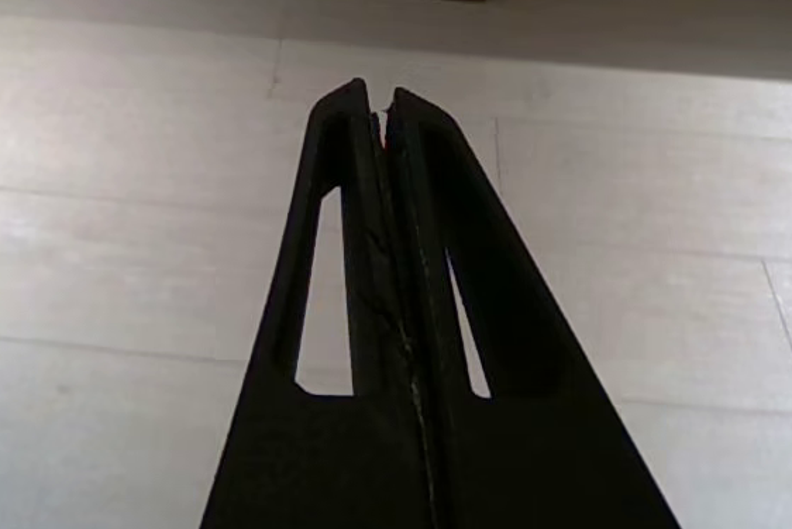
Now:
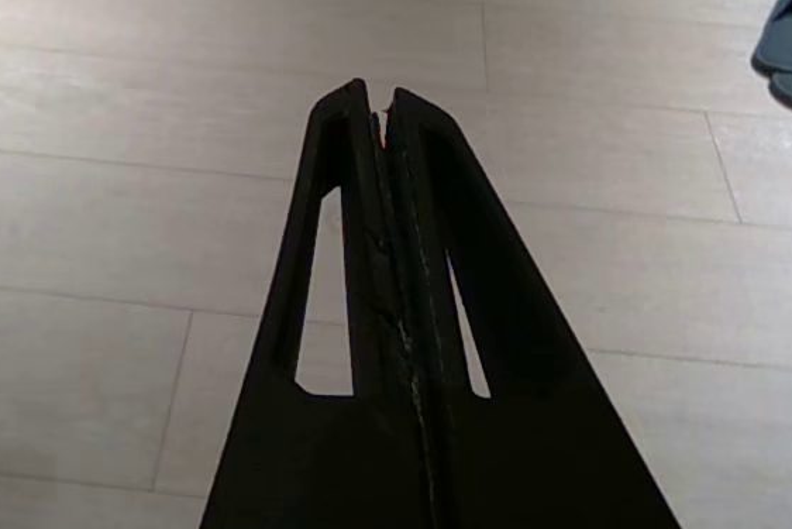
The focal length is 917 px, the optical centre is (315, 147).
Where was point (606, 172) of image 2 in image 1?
[651, 348]
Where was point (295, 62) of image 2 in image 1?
[278, 200]
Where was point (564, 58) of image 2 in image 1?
[594, 188]
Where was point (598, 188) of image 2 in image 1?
[642, 371]
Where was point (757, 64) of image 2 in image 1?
out of view
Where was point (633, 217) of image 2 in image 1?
[687, 413]
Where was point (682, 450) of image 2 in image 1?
out of view
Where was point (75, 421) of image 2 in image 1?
out of view
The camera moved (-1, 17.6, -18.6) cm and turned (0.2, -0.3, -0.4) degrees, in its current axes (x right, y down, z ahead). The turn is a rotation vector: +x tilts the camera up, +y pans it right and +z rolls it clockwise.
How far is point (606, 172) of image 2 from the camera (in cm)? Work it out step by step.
Same point in image 1: (651, 348)
Lens distortion: small
Corrected for the turn = (651, 348) rotated by (-0.2, 0.3, 0.4) degrees = (655, 354)
Disparity in y = 354 - 172 = 182 px
Pixels from centre = 354 - 147 = 207 px
Depth = (focal length × move down - pixels from centre × move ahead) / disparity = (917 × 17.6 - 207 × (-18.6)) / 182 = (16139.2 - (-3850.2)) / 182 = 19989.4 / 182 = 109.8 cm
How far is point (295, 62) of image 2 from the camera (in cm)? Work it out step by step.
Same point in image 1: (278, 200)
Lens distortion: small
Corrected for the turn = (278, 200) rotated by (-0.2, 0.3, 0.4) degrees = (282, 203)
Disparity in y = 203 - 62 = 141 px
Pixels from centre = 203 - 147 = 56 px
Depth = (focal length × move down - pixels from centre × move ahead) / disparity = (917 × 17.6 - 56 × (-18.6)) / 141 = (16139.2 - (-1041.6)) / 141 = 17180.8 / 141 = 121.8 cm
